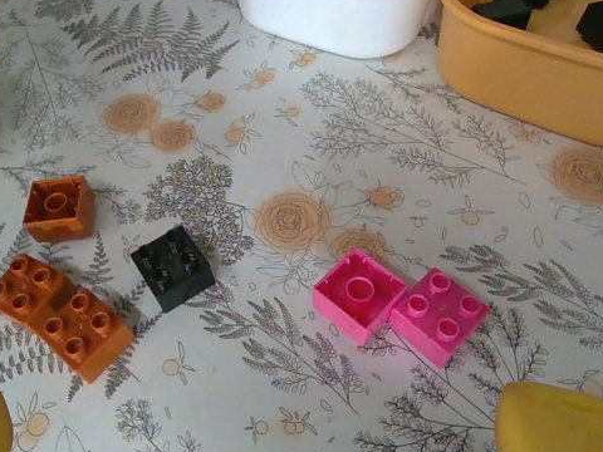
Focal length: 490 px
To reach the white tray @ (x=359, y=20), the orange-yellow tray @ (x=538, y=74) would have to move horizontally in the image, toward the left.
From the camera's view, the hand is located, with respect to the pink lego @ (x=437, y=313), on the left.
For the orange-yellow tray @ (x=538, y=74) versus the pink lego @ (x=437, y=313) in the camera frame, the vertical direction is up.
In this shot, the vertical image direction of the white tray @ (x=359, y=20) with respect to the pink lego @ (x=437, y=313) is up.
